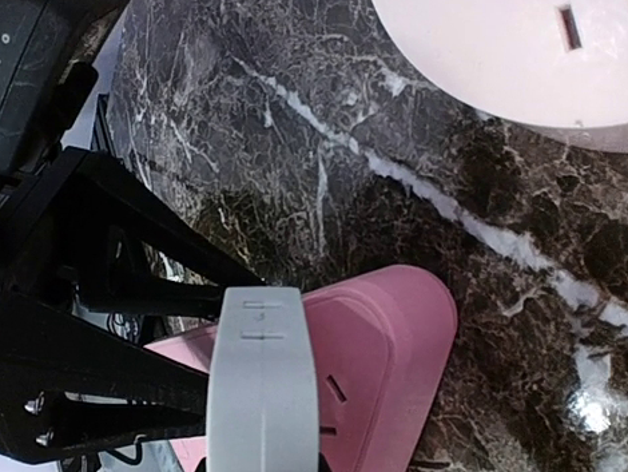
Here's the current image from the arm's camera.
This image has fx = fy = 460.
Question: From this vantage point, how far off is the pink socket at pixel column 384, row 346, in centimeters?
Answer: 9.6 centimeters

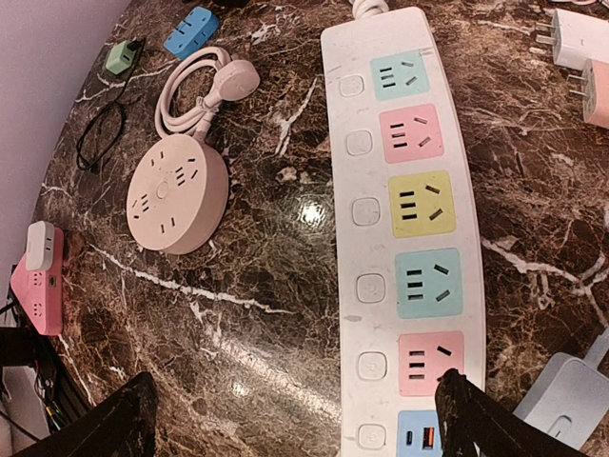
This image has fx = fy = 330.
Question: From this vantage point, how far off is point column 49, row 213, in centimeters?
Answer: 42.3 centimeters

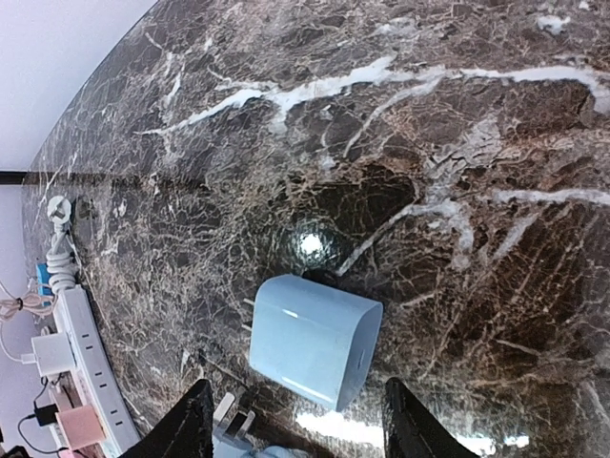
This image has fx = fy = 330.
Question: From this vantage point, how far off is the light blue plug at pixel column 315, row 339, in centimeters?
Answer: 10.6 centimeters

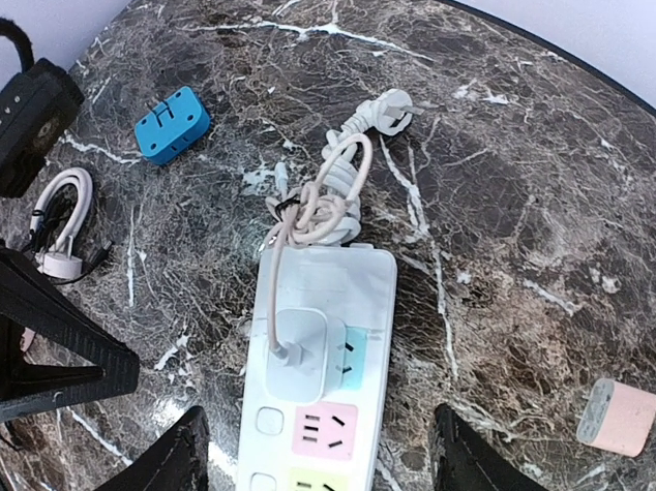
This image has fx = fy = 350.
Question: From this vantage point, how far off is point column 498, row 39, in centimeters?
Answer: 25.0 centimeters

